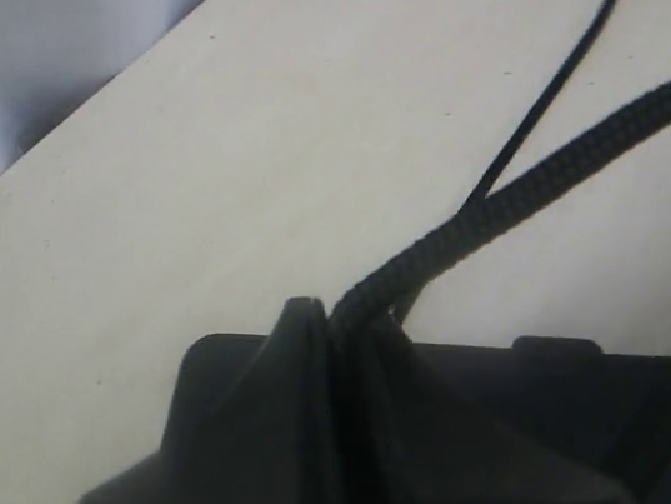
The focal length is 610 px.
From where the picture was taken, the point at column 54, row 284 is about 332 millimetres away.
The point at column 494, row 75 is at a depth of 350 millimetres.
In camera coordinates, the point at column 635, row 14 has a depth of 354 millimetres.
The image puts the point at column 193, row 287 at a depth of 316 millimetres.
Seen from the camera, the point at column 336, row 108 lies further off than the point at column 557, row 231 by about 61 millimetres.
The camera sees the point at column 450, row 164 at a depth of 325 millimetres.
